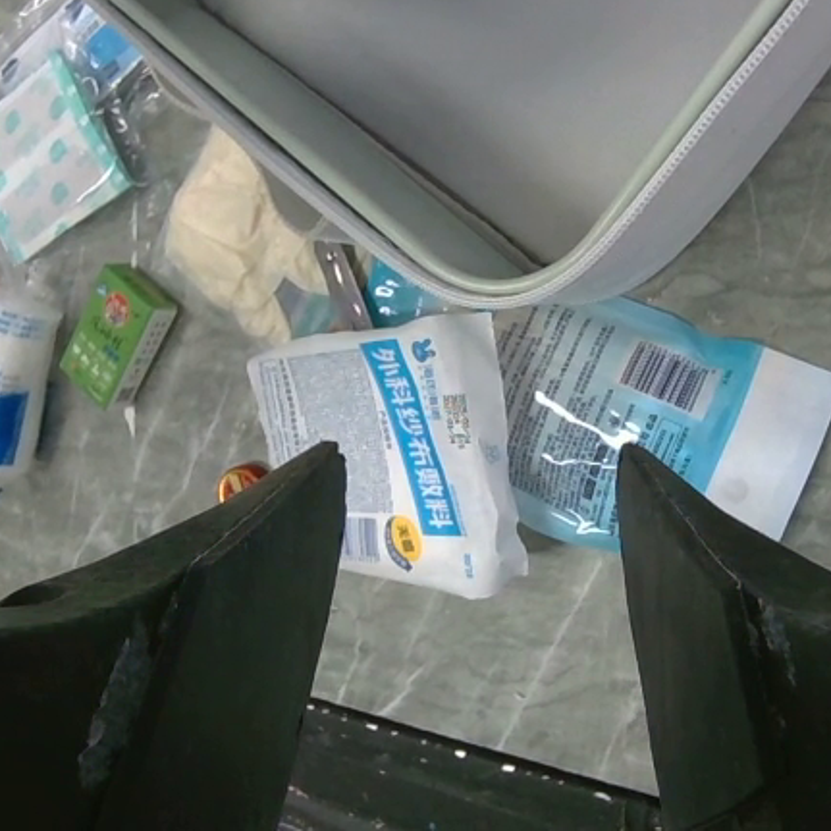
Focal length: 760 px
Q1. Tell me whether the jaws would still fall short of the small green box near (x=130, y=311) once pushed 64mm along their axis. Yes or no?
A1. yes

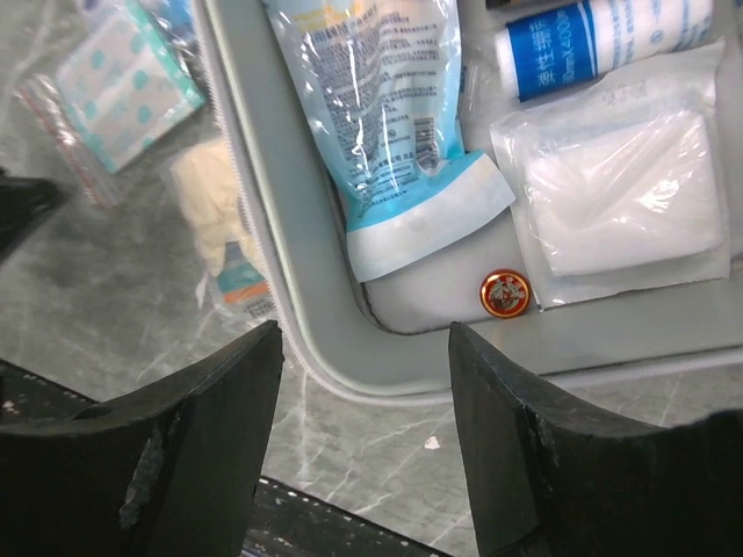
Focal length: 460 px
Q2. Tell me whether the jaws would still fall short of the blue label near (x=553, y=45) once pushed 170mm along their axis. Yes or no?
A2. no

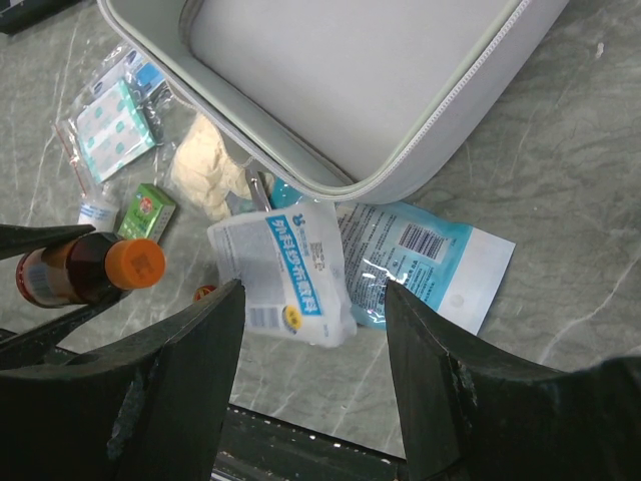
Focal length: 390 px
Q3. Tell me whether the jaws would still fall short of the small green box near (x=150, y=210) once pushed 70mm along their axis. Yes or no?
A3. yes

